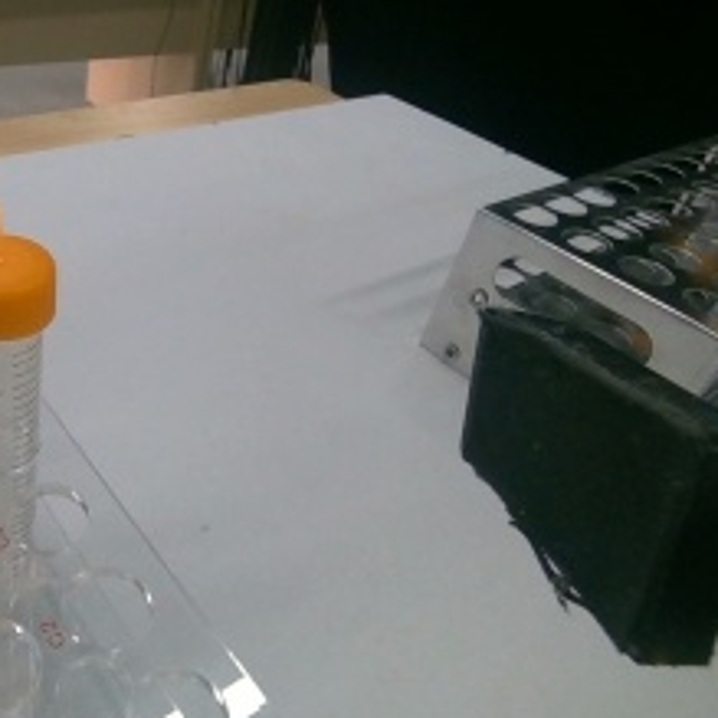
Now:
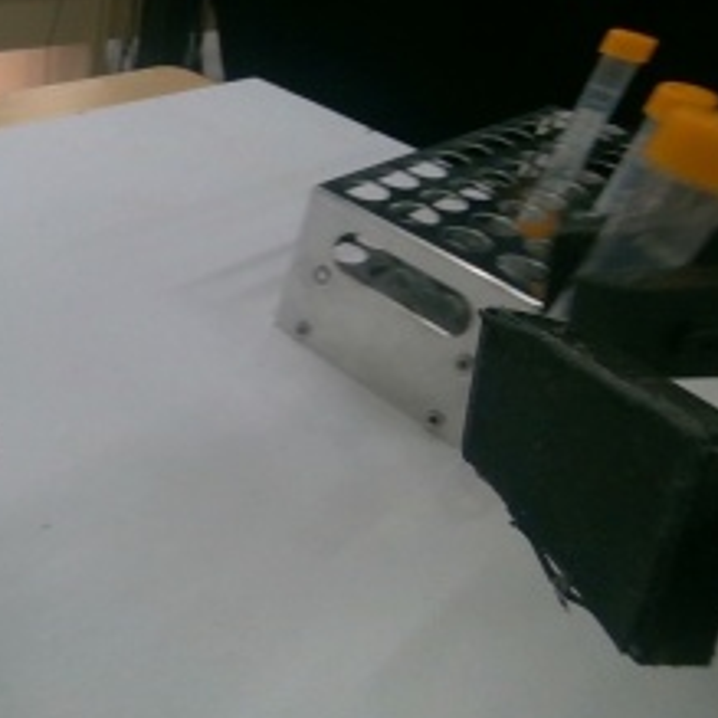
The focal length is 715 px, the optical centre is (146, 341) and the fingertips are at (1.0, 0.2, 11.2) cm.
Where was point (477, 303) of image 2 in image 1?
[656, 334]
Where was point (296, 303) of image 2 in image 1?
[446, 325]
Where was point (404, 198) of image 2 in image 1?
[573, 224]
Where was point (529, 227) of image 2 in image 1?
[711, 261]
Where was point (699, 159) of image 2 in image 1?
out of view
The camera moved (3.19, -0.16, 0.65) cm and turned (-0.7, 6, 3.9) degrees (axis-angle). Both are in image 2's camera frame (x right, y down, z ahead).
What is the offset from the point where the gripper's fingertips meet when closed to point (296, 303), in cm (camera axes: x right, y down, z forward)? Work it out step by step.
Same point in image 1: (446, 325)
Lens distortion: small
Corrected for the turn = (446, 325) rotated by (0.7, -6, -3.9) degrees = (360, 300)
Shift in x = 360 − 296 = 64 px
Pixels from centre = 360 − 146 = 214 px
Depth = (focal length × move right − pixels from centre × move ahead) ÷ shift = (715 × 3.19 − 214 × 0.65) ÷ 64 = (2280.85 − 139.1) ÷ 64 = 2141.75 ÷ 64 = 33.5 cm
Right of the camera = (x − centre x) × depth ÷ focal length = (296 − 146) × 33.5 ÷ 715 = 7.0 cm
Down from the camera = (y − centre y) × depth ÷ focal length = (303 − 341) × 33.5 ÷ 715 = -1.8 cm
Offset = (right, down, depth) − fingertips = (7.0, -1.8, 33.5) − (1.0, 0.2, 11.2) = (6.0, -2.0, 22.3) cm
Between the fingers? no
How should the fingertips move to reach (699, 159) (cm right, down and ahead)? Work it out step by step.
Same point in image 1: out of view, so can't triangulate
Depth ≈ 13.2 cm
Right of the camera ≈ 10.4 cm
Down from the camera ≈ -3.4 cm
Offset = (right, down, depth) − fingertips = (10.4, -3.4, 13.2) − (1.0, 0.2, 11.2) = (9.4, -3.6, 2.0) cm
Between the fingers? no
